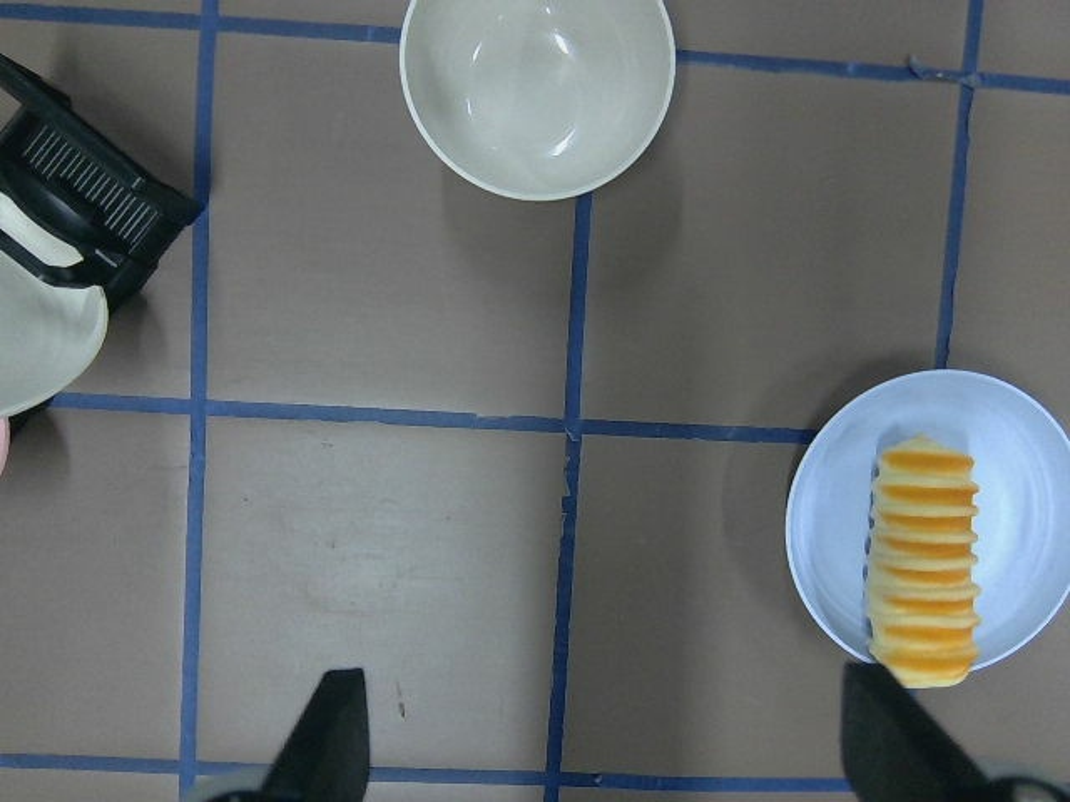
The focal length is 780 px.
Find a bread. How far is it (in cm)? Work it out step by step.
Location: (923, 592)
Endpoints: (922, 436), (922, 685)
Apparent span = 685 - 436 = 249 px
Real span ~ 15.3 cm
Depth = focal length * real span / apparent span = 780 * 15.3 / 249 = 47.9 cm
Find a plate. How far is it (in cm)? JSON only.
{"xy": [967, 410], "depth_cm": 51.0}
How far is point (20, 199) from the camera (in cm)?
45.7
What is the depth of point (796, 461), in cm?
51.7
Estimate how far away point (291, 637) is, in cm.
50.8
